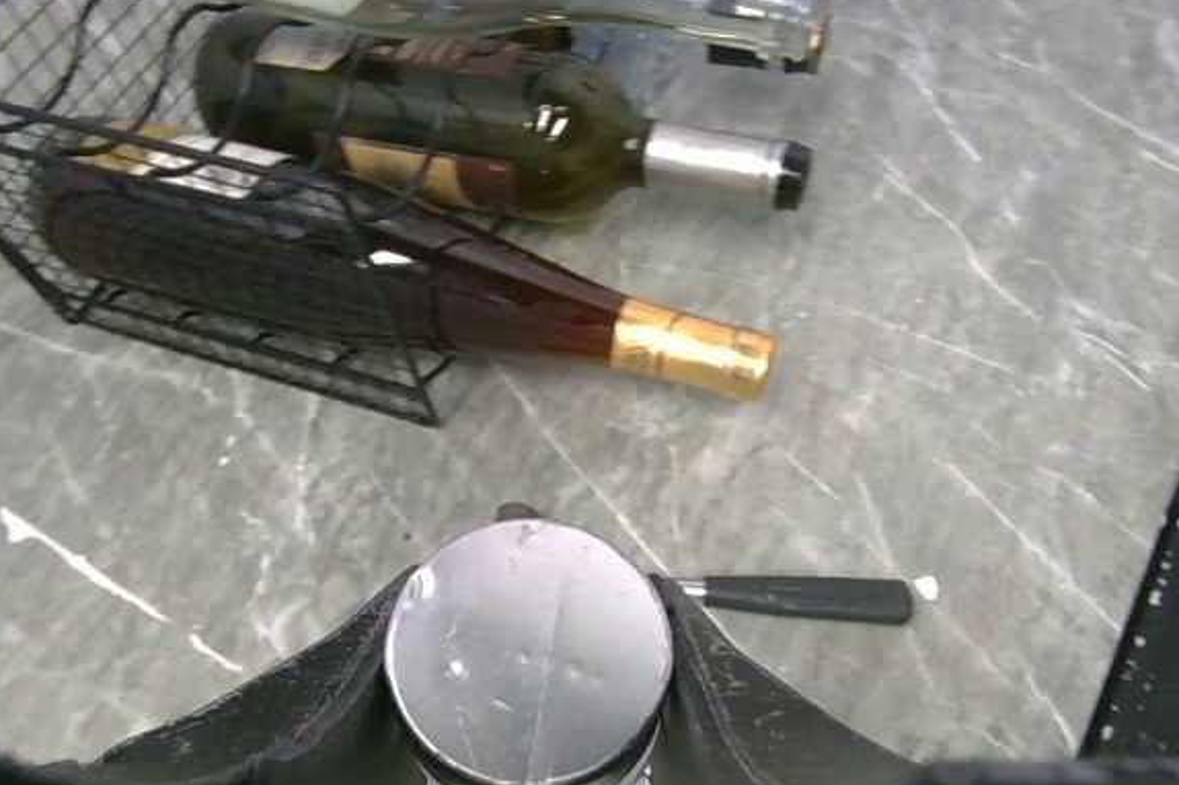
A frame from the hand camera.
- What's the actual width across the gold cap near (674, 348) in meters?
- Just about 0.027 m.
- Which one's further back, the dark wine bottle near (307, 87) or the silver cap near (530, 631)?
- The dark wine bottle, by depth.
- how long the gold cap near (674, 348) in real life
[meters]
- 0.062 m end to end.
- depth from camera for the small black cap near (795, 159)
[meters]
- Estimated at 0.369 m.
